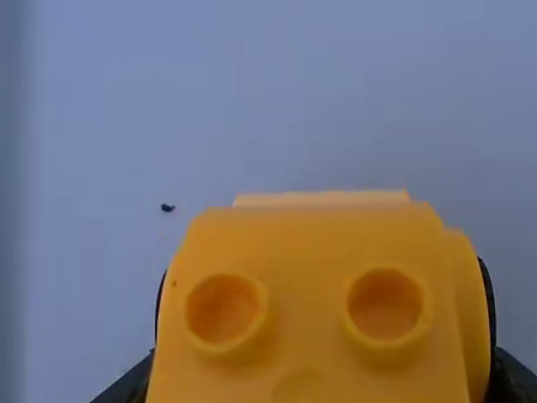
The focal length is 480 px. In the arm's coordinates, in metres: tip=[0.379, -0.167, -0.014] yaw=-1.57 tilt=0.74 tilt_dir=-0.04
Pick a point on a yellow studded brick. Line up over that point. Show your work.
Yellow studded brick: pixel (306, 393)
Where the gripper would land: (329, 378)
Offset right in the image ~ -0.004 m
Offset up in the image ~ 0.000 m
Image right, in the arm's axes = (cos(yaw), sin(yaw)) = (cos(-1.57), sin(-1.57)) = (0.001, -1.000)
Image up, in the arm's axes = (-sin(yaw), cos(yaw)) = (1.000, 0.001)
Move = offset right * image right + offset up * image up = -0.004 * (0.001, -1.000) + 0.000 * (1.000, 0.001) = (0.000, 0.004) m
New position = tip + move = (0.379, -0.167) + (0.000, 0.004) = (0.379, -0.163) m
Length of the move = sqrt(0.000**2 + 0.004**2) = 0.004 m
Lined up to begin with (within 0.02 m)? 0.004 < 0.02, so yes
